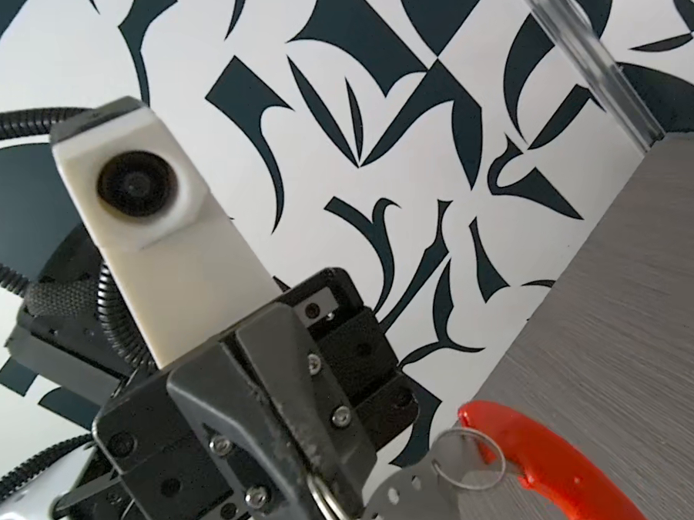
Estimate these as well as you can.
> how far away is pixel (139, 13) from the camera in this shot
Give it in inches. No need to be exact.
roughly 24 inches
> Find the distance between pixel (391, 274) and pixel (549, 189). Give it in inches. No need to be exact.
roughly 10 inches
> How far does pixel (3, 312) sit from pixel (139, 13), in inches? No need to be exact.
roughly 13 inches
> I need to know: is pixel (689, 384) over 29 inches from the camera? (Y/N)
N
